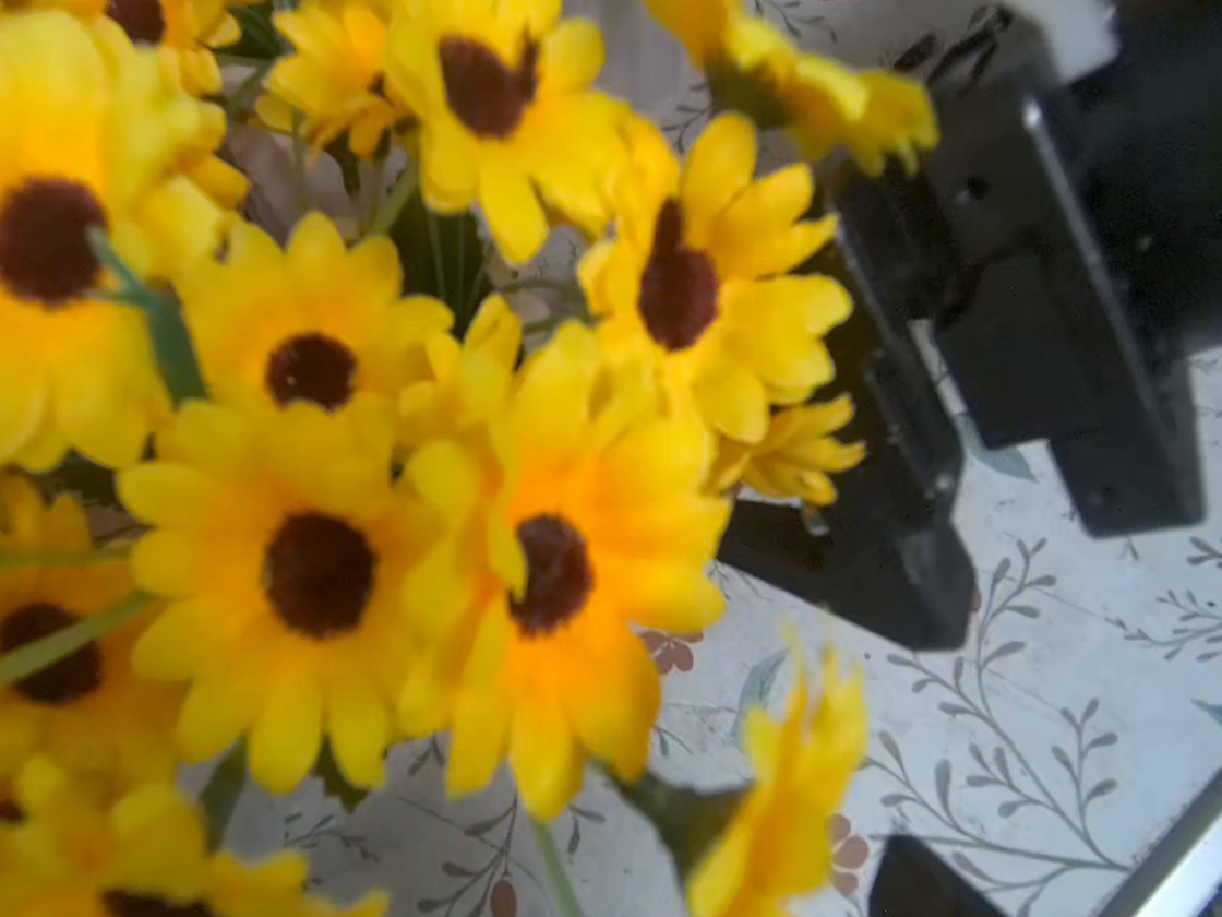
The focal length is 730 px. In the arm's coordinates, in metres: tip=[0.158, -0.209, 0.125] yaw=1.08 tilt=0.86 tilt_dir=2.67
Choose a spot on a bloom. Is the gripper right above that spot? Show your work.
Bloom: at (98, 905)
Going straight down, the gripper lands at: (523, 823)
Offset right in the image ≈ -0.038 m
Offset up in the image ≈ 0.000 m
Image right, in the arm's axes = (cos(yaw), sin(yaw)) = (cos(1.08), sin(1.08)) = (0.471, 0.882)
Image up, in the arm's axes = (-sin(yaw), cos(yaw)) = (-0.882, 0.471)
Move = offset right · image right + offset up · image up = -0.038 · (0.471, 0.882) + 0.000 · (-0.882, 0.471) = (-0.018, -0.034) m
Target = tip + move = (0.158, -0.209) + (-0.018, -0.034) = (0.140, -0.243) m
Length of the move = √((-0.018)² + (-0.034)²) = 0.038 m
Lined up (within 0.02 m)? 0.038 ≥ 0.02, so no
